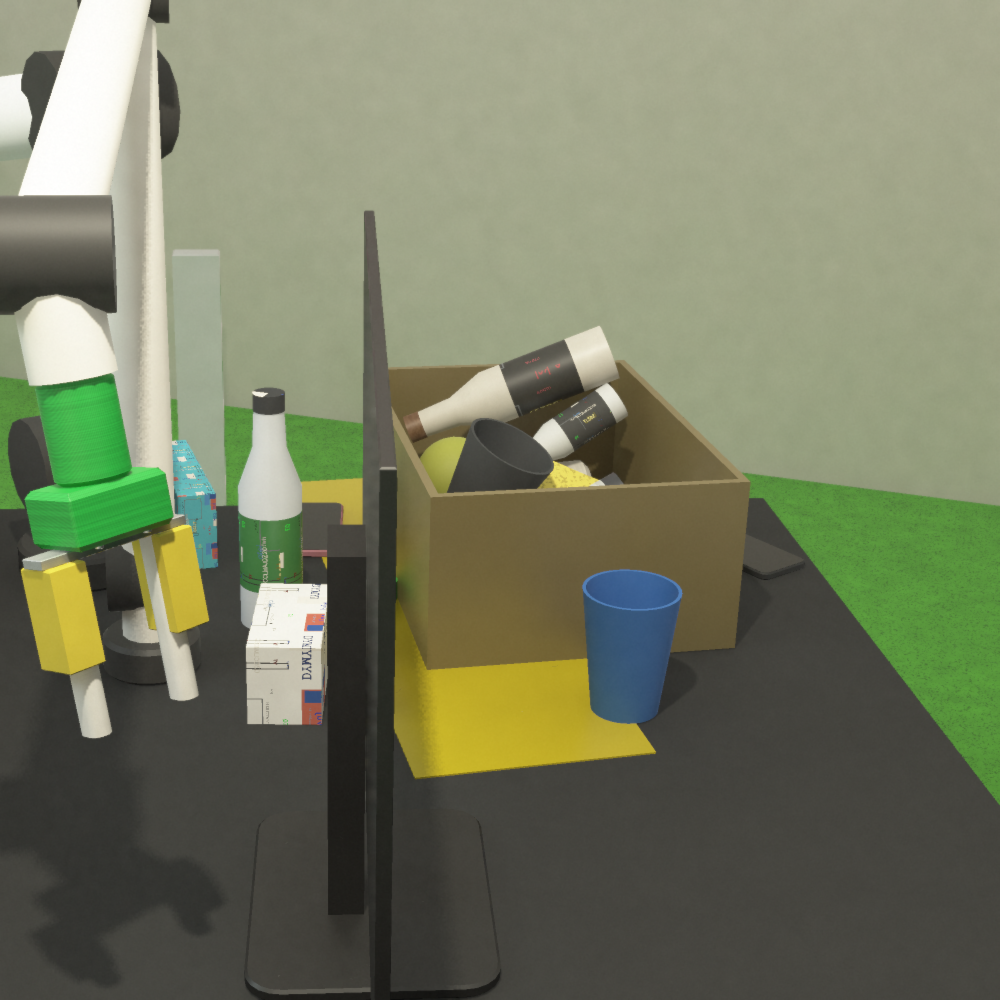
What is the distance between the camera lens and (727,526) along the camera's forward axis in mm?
1537

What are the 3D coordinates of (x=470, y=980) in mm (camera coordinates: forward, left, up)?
(1087, 19, -316)

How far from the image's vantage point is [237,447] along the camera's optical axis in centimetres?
479.1

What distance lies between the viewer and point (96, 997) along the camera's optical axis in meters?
1.073

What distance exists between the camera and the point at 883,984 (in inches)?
43.86

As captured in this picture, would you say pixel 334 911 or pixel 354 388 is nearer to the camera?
pixel 334 911

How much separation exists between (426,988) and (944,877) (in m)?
0.413

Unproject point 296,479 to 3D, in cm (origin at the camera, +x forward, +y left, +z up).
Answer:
(155.6, 19.1, 1.9)

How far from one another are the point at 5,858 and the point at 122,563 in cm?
31.1

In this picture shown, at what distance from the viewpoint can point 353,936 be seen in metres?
1.127

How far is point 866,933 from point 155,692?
65.1cm

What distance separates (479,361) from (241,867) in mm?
3706

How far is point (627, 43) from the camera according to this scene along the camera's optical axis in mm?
4427

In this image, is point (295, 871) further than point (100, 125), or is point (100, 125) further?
point (295, 871)

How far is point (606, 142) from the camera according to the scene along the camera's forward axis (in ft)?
14.872

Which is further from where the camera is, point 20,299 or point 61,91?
point 61,91

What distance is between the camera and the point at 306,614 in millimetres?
1452
